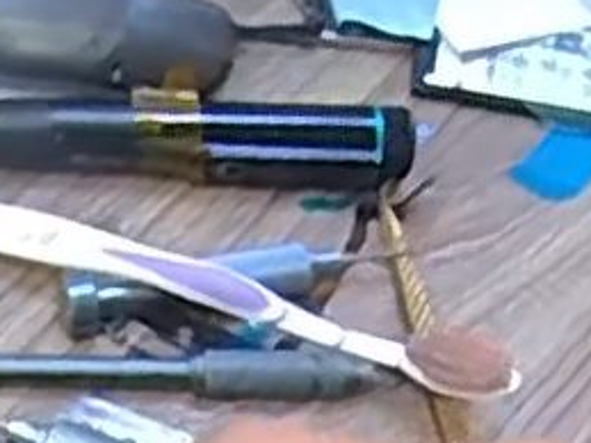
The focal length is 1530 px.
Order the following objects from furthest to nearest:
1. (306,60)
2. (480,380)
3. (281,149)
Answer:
(306,60)
(281,149)
(480,380)

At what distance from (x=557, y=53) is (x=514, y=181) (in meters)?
0.058

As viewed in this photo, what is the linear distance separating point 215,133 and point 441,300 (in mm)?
85

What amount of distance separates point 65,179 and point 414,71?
12.8cm

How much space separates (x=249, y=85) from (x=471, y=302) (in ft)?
0.386

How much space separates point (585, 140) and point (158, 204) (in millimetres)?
145

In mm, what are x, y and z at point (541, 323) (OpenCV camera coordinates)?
(72, 30, 468)

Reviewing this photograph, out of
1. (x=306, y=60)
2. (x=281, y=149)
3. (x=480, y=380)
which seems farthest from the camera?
(x=306, y=60)

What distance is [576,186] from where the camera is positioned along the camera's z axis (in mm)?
509

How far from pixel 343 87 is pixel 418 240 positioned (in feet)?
0.238

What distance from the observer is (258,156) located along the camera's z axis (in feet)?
1.549

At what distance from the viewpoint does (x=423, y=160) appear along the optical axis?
1.656 ft

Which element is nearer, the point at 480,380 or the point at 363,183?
the point at 480,380

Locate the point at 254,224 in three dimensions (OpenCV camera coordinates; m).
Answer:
(-0.013, 0.001, 0.479)

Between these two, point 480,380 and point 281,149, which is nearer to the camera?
point 480,380

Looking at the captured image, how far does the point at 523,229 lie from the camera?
492 millimetres

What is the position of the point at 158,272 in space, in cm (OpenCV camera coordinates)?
(-3.8, 1.4, 42.9)

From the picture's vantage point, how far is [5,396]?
416mm

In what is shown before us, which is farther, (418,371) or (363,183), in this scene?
(363,183)

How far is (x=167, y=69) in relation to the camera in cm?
47.5

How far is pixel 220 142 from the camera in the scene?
18.66 inches

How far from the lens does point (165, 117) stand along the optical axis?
472mm

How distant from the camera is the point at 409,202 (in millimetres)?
490
